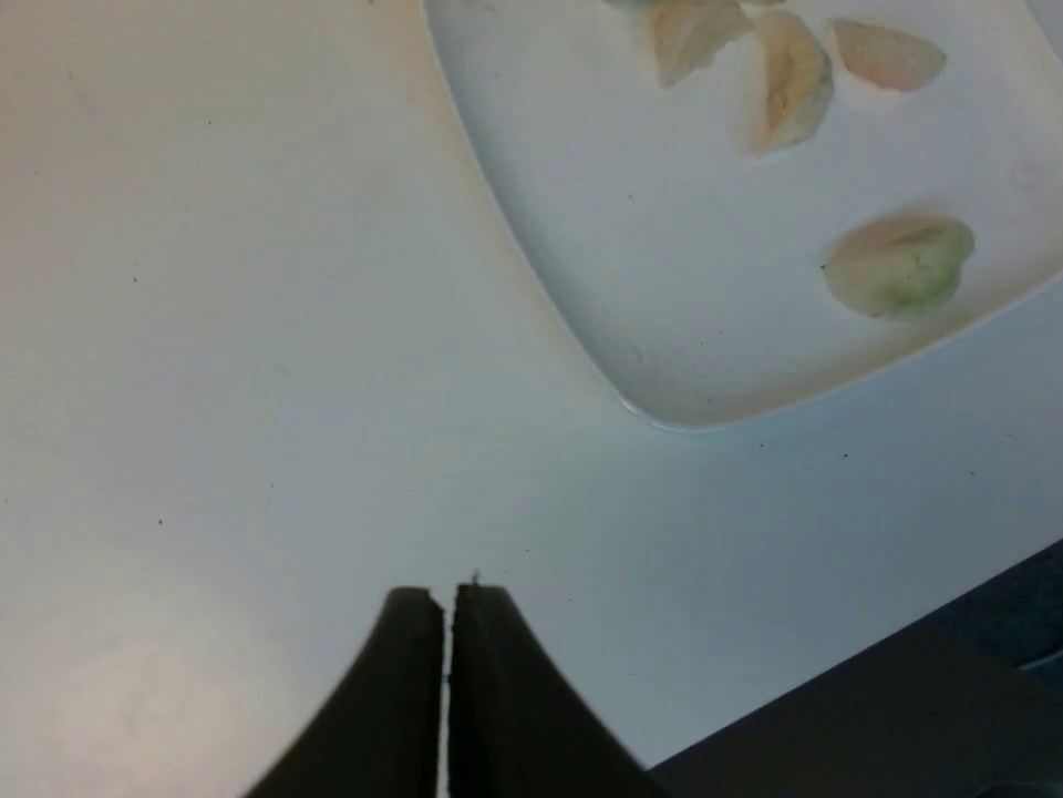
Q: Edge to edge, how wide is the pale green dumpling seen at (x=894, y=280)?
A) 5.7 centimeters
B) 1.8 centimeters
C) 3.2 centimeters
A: C) 3.2 centimeters
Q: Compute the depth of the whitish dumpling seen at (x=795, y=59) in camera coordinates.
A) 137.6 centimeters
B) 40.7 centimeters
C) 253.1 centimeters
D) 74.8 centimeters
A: B) 40.7 centimeters
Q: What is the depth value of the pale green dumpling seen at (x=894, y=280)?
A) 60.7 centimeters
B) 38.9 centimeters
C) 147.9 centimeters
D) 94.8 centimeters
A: B) 38.9 centimeters
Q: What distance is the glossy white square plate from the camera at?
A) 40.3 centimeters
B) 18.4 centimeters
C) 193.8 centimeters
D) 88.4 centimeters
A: A) 40.3 centimeters
